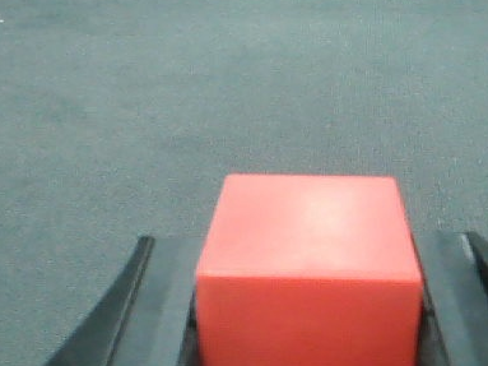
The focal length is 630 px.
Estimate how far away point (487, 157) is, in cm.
50.9
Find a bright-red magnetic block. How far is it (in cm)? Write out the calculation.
Location: (310, 279)
Opposite edges: (196, 303), (421, 303)
Apparent size = 421 - 196 = 225 px
True size: about 3.2 cm
Distance = focal length * true size / apparent size = 630 * 3.2 / 225 = 9.0 cm
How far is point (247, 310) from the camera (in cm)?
9.1
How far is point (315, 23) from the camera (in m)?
0.784
